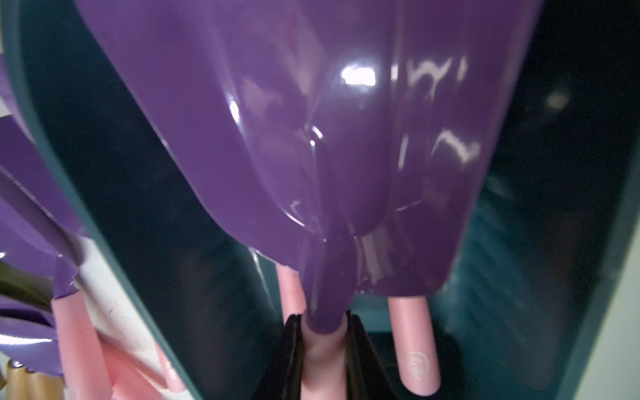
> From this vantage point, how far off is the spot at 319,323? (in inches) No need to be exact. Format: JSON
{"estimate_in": 3}
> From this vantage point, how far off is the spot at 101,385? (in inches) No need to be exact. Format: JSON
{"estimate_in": 8}
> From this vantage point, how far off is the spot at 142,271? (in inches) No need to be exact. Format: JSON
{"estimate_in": 4}
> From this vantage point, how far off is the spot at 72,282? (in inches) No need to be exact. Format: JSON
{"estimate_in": 7}
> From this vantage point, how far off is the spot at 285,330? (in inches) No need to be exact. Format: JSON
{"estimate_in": 3}
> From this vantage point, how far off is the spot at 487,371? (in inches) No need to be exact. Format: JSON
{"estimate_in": 5}
